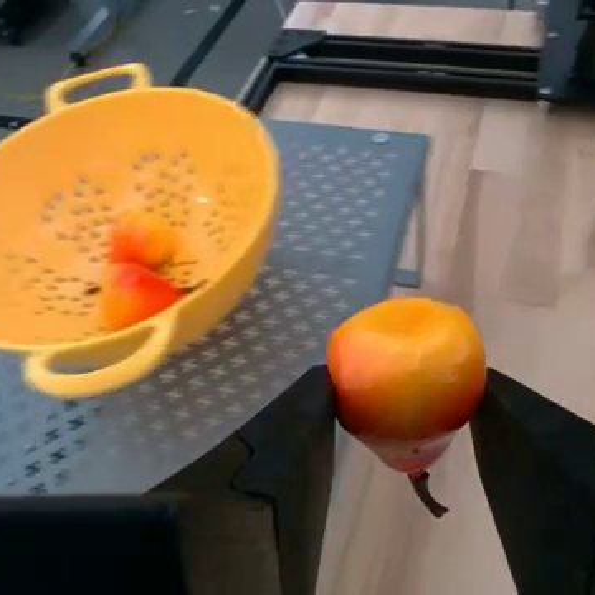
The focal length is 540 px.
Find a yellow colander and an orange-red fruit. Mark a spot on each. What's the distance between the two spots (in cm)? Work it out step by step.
Yellow colander: pixel (159, 149), depth ~ 28.4 cm
Orange-red fruit: pixel (141, 233), depth ~ 26.8 cm
Gap in the image plane ~ 4.7 cm
Depth gap = 28.4 - 26.8 = 1.6 cm
Distance = sqrt(gap in the image plane**2 + depth gap**2) = sqrt(4.7**2 + 1.6**2) = 5.0 cm
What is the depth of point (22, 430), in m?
0.241
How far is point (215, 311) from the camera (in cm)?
22.2
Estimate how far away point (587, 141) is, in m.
0.537
